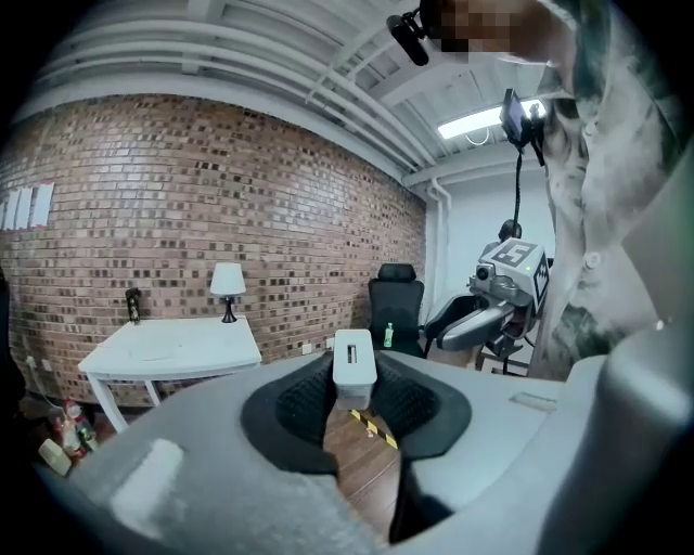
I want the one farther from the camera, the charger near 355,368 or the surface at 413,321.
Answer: the surface at 413,321
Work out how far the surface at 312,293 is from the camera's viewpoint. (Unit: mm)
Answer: 1365 millimetres
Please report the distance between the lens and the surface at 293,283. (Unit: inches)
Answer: 49.3 inches
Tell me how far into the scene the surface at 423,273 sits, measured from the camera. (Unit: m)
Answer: 2.686 metres
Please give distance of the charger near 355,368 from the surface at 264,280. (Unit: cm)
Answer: 118.4 centimetres
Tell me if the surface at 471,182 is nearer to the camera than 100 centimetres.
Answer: no
